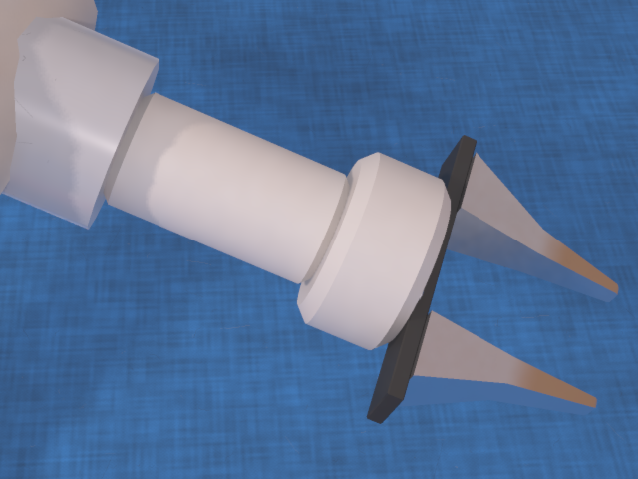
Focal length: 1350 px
Compared with the spot at 232,114, is the spot at 411,178 farther from the camera? Answer yes or no. No
Of the spot at 287,294 and the spot at 596,286, which sits deeper in the scene? spot at 287,294
Is the spot at 398,302 set back farther from the camera than the spot at 255,129? Answer yes or no. No
Taking 90 centimetres as the threshold, is the spot at 167,86 beyond it from the camera? Answer yes or no. Yes
I'm wondering how far the spot at 255,129 is from the spot at 232,114. Use centimeters. 2.6
Could you tell me how far apart the spot at 287,294 and the spot at 398,302 really are, in centimeters? 47.5
